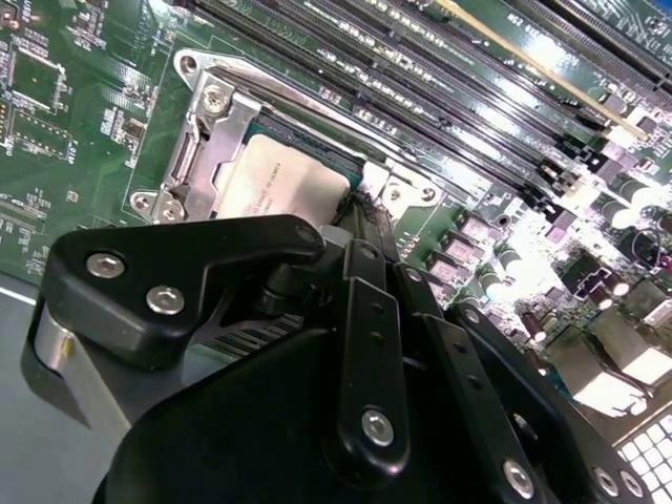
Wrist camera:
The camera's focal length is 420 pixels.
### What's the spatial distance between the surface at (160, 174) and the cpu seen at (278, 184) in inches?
1.9

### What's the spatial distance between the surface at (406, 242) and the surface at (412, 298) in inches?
2.3

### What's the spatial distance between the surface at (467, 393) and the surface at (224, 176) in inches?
4.3

